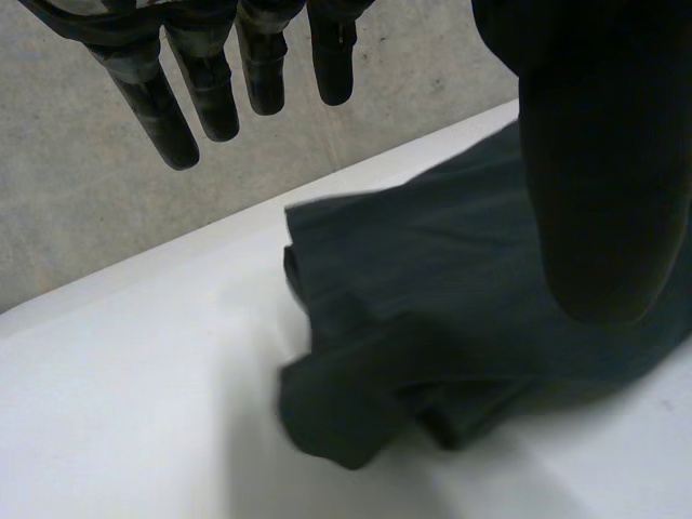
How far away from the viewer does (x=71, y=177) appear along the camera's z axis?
0.587 meters

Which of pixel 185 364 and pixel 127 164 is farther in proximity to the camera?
pixel 127 164

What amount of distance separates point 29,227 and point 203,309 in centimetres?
41.1

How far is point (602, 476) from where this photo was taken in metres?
0.149

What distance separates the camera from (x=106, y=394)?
0.941ft

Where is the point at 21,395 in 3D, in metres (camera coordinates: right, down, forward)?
(-0.256, 0.104, 0.330)

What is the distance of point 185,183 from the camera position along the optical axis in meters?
0.637

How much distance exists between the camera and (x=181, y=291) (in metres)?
0.410

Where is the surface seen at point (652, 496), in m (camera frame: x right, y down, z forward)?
(0.101, 0.077, 0.139)

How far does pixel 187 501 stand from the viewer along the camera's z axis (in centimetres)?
18.3

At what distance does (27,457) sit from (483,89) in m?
0.783

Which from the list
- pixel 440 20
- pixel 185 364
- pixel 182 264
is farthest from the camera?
pixel 440 20

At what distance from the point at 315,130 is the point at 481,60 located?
320 millimetres

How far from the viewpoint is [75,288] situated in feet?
1.905

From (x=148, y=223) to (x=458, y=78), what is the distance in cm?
56.2

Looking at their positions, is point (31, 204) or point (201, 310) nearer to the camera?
point (201, 310)

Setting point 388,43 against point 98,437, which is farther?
point 388,43

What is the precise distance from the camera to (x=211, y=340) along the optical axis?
305 mm

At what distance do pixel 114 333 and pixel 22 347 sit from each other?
0.131m

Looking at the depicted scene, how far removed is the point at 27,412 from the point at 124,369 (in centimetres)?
7.3

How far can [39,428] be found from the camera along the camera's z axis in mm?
275

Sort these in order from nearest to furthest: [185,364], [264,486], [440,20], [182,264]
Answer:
[264,486]
[185,364]
[182,264]
[440,20]

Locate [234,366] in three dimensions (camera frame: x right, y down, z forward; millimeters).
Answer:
(-71, 65, 268)
